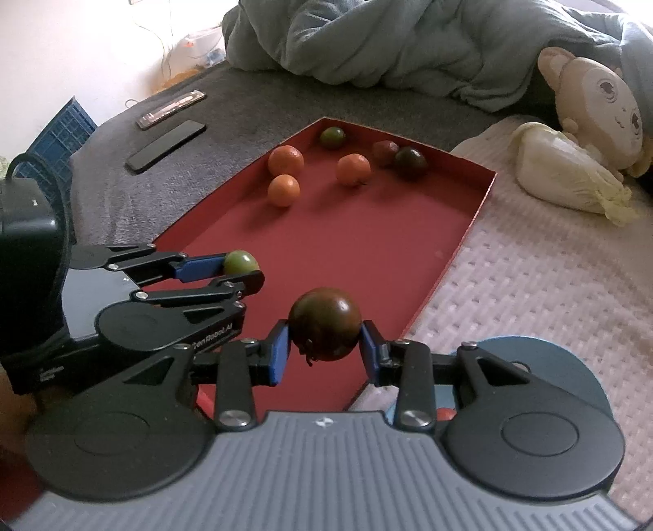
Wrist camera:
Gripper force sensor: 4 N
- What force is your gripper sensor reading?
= My gripper force sensor reads 4 N.
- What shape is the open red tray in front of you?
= The red tray is rectangular.
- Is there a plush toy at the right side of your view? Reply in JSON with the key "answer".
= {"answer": "yes"}
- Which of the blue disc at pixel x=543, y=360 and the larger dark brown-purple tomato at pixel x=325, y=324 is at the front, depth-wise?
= larger dark brown-purple tomato
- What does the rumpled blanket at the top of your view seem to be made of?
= It seems to be made of soft fabric.
